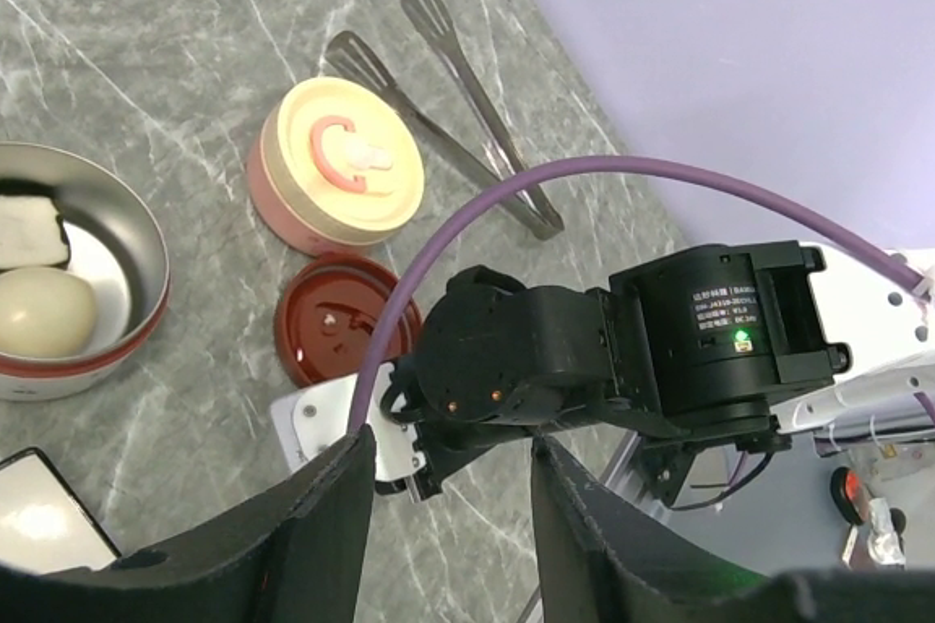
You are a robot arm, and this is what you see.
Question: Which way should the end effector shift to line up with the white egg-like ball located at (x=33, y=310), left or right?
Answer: left

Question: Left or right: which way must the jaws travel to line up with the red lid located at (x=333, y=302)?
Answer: left

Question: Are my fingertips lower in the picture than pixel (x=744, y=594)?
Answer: no

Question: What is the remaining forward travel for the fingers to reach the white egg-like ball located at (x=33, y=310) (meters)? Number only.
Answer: 0.131

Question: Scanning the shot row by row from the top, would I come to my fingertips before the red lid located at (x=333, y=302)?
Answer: no

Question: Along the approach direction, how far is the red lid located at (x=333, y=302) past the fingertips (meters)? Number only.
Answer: 0.252

